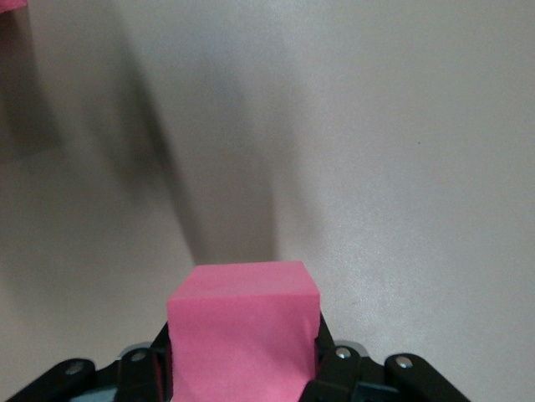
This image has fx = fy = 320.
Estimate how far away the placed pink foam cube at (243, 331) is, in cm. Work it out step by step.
True size ≈ 5.8 cm
Edges: (169, 331), (317, 331)
Apparent size = 317 − 169 = 148 px
Depth = focal length × true size / apparent size = 320 × 5.8 / 148 = 12.5 cm
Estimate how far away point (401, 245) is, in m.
0.237
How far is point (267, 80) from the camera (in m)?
0.232
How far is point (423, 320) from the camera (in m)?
0.242
